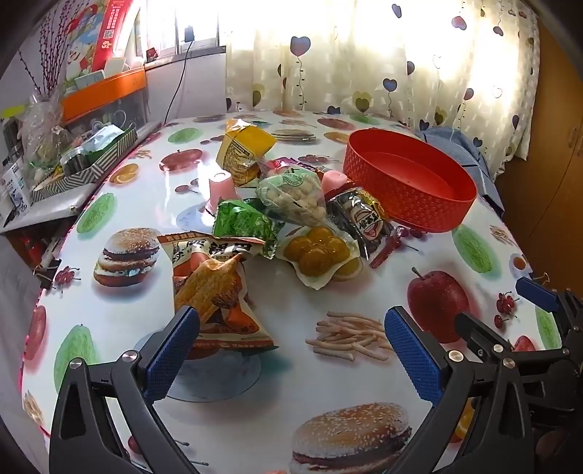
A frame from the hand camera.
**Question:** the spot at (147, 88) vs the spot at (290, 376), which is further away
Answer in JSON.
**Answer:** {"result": "spot at (147, 88)"}

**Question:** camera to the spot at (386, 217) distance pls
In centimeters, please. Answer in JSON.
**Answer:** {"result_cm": 23.8}

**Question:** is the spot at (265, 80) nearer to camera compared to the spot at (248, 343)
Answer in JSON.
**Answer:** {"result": false}

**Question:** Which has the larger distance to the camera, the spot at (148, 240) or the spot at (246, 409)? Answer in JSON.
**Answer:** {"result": "spot at (148, 240)"}

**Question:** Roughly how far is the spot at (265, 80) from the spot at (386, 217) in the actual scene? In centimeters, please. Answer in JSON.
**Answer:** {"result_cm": 53.3}

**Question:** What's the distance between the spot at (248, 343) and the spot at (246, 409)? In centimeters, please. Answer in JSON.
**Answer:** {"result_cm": 5.1}

